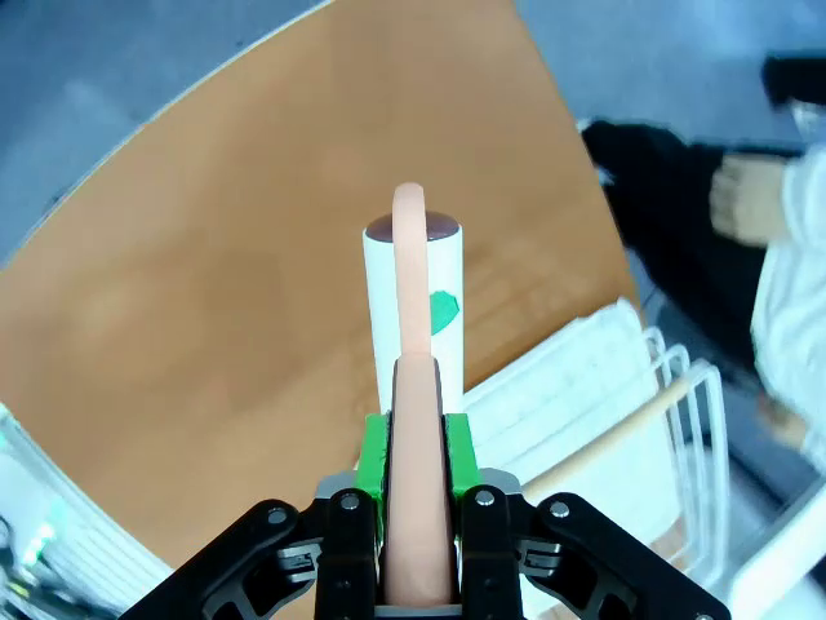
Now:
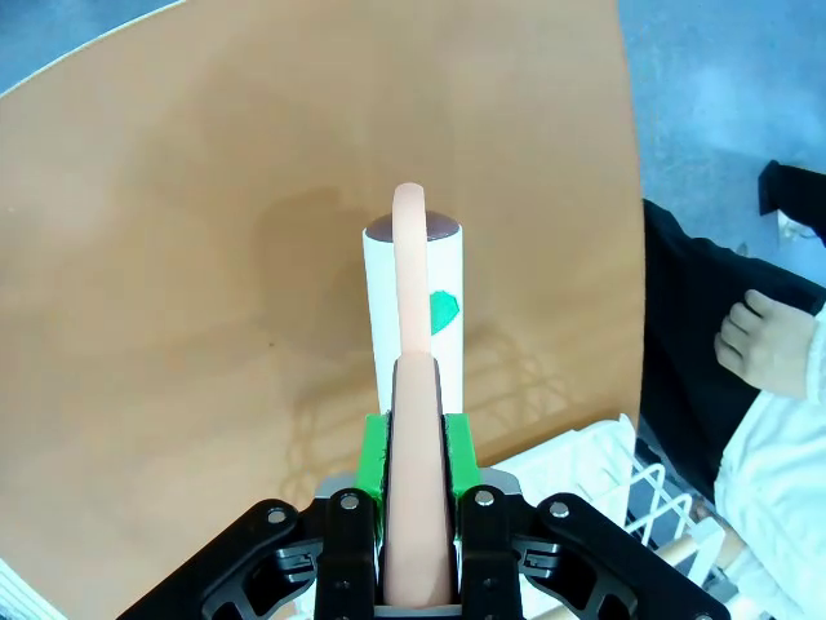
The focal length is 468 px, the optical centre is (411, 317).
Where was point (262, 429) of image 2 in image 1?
[333, 359]
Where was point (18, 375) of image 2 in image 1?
[146, 365]
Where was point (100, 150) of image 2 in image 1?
[177, 194]
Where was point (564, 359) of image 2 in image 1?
[549, 260]
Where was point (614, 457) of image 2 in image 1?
[629, 338]
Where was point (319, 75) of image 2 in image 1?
[306, 108]
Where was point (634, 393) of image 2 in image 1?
[624, 274]
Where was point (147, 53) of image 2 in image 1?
[191, 124]
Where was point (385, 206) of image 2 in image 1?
[375, 180]
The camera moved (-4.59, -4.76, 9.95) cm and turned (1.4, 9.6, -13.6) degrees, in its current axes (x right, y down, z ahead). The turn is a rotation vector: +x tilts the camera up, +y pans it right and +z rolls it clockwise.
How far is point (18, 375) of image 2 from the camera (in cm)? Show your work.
In image 1: (146, 365)
Lens distortion: too large to triangulate
Depth by eye ≈ 21.2 cm
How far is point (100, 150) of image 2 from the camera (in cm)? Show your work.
In image 1: (177, 194)
Lens distortion: too large to triangulate
Depth by eye ≈ 18.4 cm
